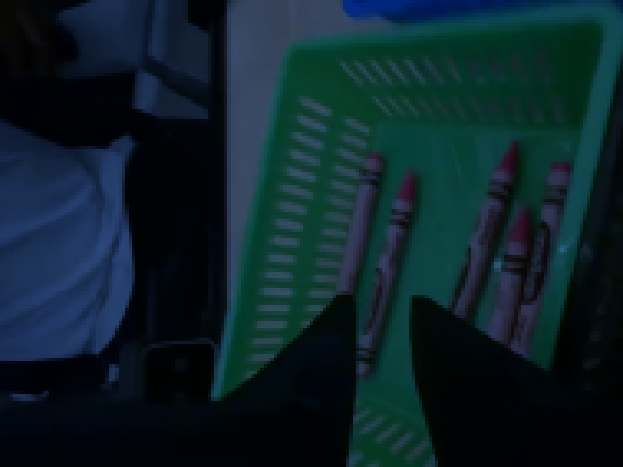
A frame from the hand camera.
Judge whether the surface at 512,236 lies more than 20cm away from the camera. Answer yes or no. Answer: No
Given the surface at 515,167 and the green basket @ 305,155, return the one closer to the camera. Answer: The surface at 515,167
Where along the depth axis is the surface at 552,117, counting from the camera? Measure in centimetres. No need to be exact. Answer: 14cm
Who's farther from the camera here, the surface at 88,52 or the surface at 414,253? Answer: The surface at 88,52
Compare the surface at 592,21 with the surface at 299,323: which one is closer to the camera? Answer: The surface at 592,21
